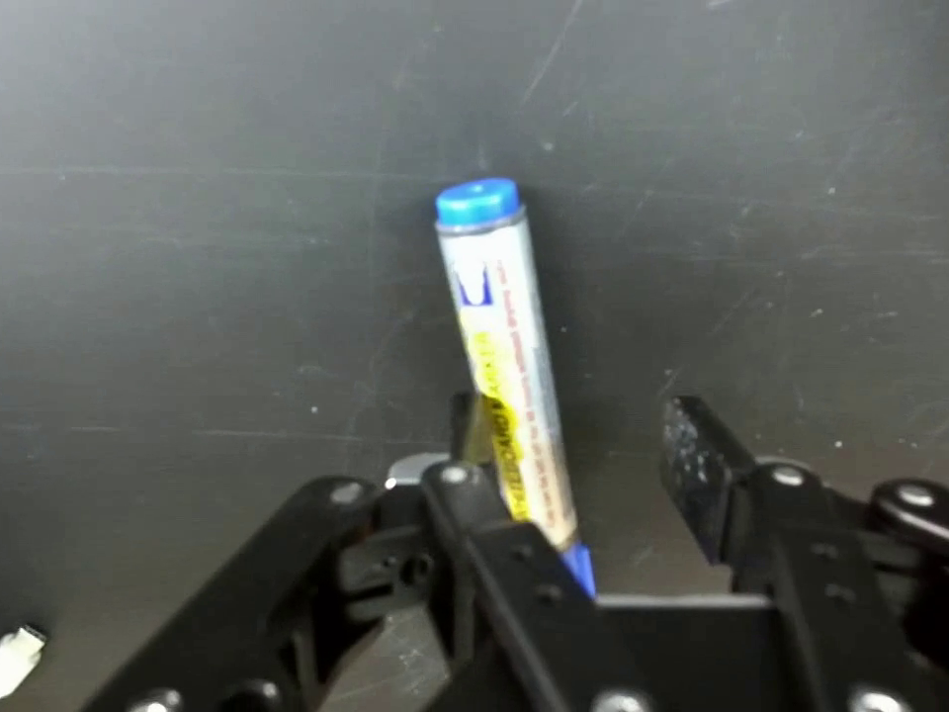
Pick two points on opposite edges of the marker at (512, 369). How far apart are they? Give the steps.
True size ≈ 1.8 cm
Opposite edges: (471, 377), (550, 363)
Size in pixels = √((550 − 471)² + (377 − 363)²) = 80 px
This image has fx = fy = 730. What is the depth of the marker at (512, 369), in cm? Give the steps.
Depth = focal length × true size / size in pixels = 730 × 1.8 / 80 = 16.4 cm
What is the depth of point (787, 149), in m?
0.16
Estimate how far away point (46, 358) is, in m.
0.17
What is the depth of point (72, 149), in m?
0.15
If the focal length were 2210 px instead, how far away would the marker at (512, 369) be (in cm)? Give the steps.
Depth = focal length × true size / size in pixels = 2210 × 1.8 / 80 = 49.7 cm
